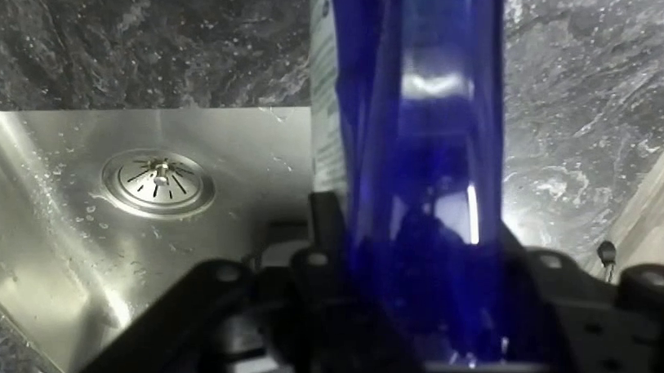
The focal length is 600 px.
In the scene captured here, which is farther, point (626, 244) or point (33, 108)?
point (626, 244)

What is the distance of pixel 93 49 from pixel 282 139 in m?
0.277

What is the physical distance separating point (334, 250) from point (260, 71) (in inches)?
6.93

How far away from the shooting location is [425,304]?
13.3 cm

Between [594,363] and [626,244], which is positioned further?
[626,244]

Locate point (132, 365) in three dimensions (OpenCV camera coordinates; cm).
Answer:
(-3.1, 2.8, 9.3)

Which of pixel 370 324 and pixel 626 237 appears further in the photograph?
pixel 626 237

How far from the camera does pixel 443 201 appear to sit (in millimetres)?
132

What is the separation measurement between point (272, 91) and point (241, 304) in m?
0.200

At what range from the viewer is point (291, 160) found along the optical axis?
568 millimetres

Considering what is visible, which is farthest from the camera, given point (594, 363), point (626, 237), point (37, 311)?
point (626, 237)

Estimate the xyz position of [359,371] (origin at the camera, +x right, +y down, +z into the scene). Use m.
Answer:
(0.004, 0.027, 0.088)

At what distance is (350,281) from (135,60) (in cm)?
20.7

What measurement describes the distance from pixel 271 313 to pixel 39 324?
0.590m

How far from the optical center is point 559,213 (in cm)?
38.6

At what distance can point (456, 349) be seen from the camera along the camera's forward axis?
13.3 cm

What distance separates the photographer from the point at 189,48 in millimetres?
278

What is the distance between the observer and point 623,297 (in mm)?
125

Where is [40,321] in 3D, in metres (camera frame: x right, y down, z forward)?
(-0.304, 0.142, 0.616)

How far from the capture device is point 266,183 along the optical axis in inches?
23.70

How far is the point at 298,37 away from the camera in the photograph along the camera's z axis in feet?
0.899

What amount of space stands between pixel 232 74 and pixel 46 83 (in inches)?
3.75

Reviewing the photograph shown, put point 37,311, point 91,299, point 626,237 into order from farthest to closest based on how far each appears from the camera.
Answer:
point 626,237, point 91,299, point 37,311
